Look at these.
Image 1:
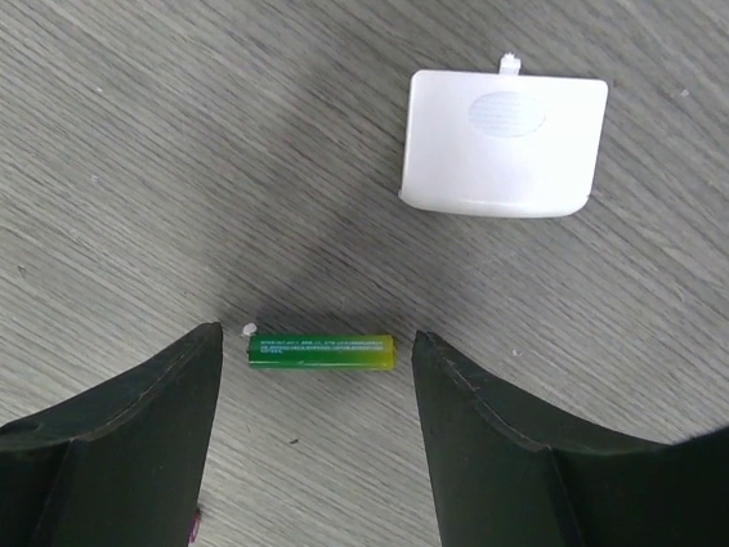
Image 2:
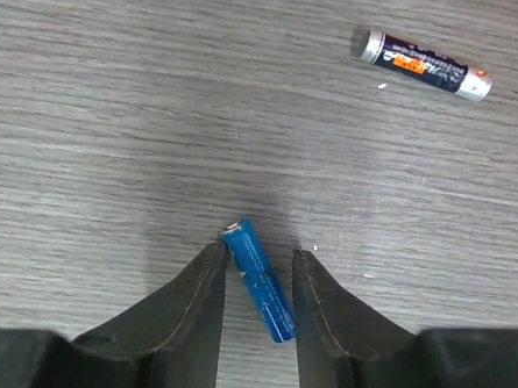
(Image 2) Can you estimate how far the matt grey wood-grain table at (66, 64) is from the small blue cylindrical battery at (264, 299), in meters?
0.096
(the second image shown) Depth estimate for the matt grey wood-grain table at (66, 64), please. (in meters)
0.138
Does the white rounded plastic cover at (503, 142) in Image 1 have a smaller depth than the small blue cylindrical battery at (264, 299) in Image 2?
yes
